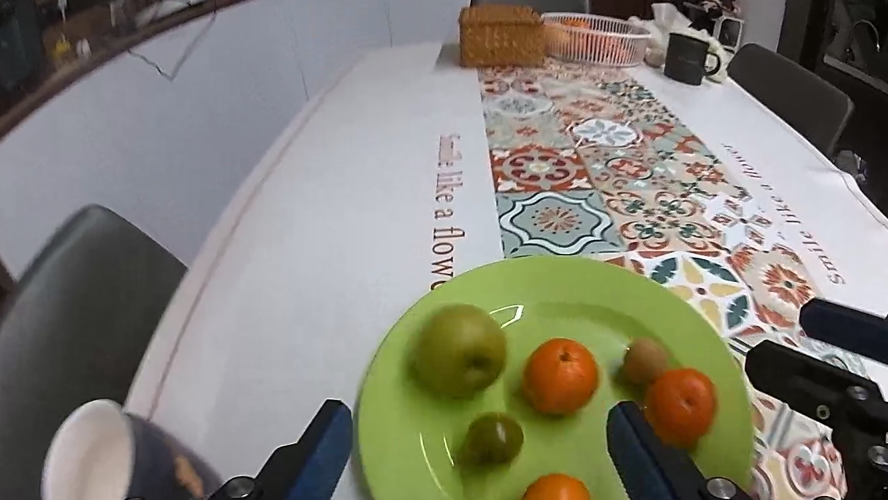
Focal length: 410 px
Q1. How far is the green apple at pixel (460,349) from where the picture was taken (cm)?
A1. 19.9 centimeters.

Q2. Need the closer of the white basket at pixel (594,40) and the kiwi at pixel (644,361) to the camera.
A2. The kiwi is nearer.

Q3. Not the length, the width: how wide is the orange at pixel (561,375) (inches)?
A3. 1.6 inches, roughly.

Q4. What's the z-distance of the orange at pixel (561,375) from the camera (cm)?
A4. It's roughly 20.0 centimeters from the lens.

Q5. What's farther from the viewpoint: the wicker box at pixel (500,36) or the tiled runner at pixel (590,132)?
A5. The wicker box, I'd say.

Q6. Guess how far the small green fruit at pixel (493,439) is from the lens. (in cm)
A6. About 18.3 centimeters.

